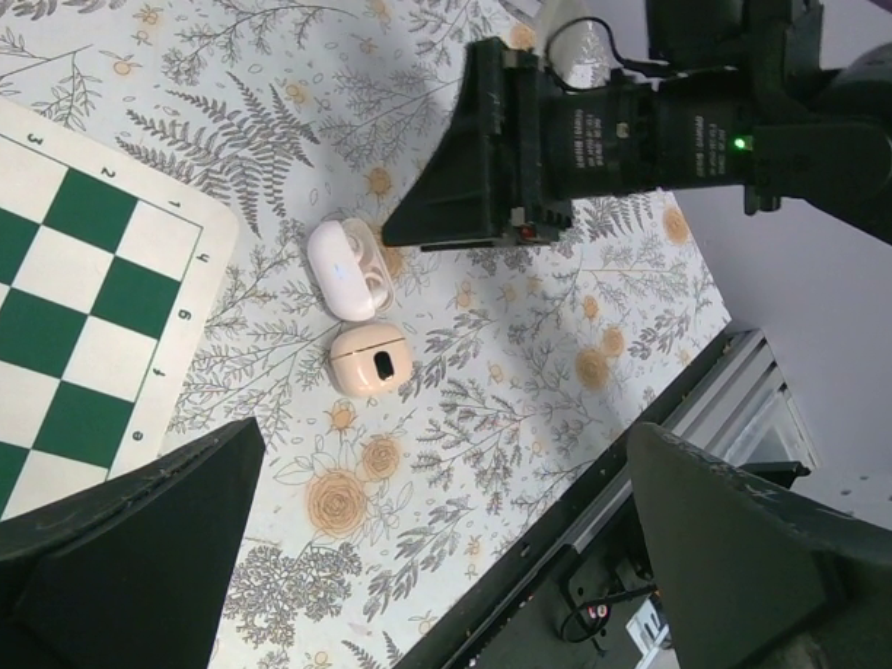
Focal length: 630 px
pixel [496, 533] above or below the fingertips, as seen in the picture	below
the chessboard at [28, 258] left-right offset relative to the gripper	left 21.6 centimetres
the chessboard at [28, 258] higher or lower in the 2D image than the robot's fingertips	higher
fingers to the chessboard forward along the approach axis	16.3 centimetres
